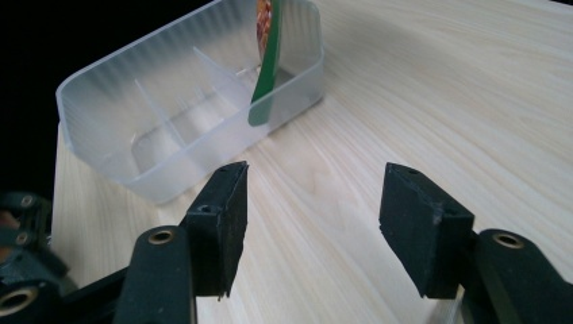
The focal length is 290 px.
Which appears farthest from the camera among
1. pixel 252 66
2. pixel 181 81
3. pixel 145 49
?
pixel 252 66

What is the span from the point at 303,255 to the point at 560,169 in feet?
0.655

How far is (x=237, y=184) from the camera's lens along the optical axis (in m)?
0.087

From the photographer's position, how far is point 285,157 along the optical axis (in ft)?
0.936

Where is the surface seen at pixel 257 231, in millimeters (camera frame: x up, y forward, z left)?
(-57, 241, 24)

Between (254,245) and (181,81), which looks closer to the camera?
(254,245)

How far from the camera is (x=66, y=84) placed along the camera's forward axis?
0.931ft

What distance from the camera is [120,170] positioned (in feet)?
0.963

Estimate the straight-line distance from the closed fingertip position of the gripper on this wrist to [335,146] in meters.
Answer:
0.173

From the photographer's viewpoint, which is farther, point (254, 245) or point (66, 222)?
point (66, 222)

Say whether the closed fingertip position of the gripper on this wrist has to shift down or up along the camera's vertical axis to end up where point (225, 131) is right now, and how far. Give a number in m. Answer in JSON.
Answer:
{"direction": "up", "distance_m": 0.033}

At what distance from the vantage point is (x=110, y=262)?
25.5cm

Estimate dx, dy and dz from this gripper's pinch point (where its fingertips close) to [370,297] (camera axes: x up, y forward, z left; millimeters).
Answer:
(-82, 79, -46)

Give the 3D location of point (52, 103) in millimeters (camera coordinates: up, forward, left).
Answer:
(177, 876, 704)

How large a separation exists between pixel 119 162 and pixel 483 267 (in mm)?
334

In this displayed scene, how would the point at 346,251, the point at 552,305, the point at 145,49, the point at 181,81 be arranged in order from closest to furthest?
1. the point at 552,305
2. the point at 346,251
3. the point at 145,49
4. the point at 181,81

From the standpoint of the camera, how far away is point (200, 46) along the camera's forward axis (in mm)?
347

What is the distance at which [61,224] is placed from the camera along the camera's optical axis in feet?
0.977

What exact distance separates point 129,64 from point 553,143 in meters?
0.398

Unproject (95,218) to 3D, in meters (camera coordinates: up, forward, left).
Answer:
(-0.056, 0.293, 0.192)

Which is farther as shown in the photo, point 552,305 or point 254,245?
point 254,245

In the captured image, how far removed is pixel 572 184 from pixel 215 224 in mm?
258

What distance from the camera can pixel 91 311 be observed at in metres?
0.062

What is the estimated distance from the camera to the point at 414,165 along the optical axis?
246 mm

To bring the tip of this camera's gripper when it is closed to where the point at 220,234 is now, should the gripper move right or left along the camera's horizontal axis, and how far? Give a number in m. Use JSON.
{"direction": "left", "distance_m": 0.024}

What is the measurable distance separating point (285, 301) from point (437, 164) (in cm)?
16.2

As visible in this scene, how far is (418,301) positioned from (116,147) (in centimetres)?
32.4
